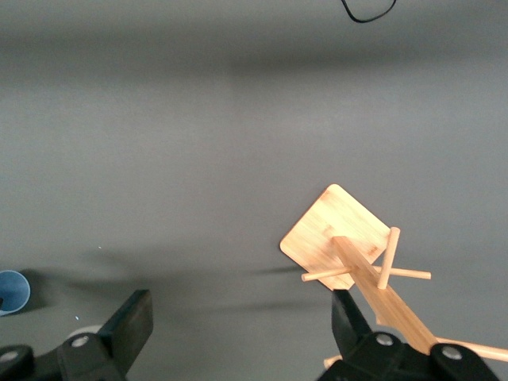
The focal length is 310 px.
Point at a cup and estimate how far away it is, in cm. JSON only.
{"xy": [12, 291], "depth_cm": 58.9}
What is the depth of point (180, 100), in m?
0.563
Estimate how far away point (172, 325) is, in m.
0.614
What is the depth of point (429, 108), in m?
0.560
